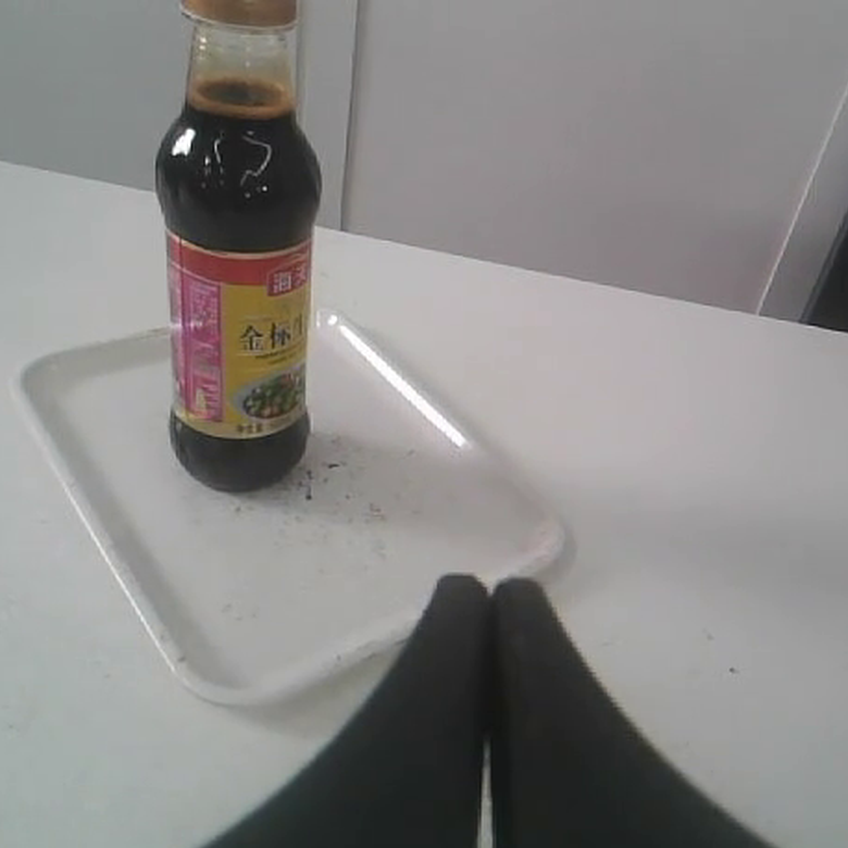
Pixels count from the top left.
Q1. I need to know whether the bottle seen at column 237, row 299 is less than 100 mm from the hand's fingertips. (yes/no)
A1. no

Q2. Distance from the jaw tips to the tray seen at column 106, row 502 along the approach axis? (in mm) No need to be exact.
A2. 284 mm

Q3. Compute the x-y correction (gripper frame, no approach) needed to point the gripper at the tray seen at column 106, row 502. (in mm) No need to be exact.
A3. 174 mm to the left, 119 mm down

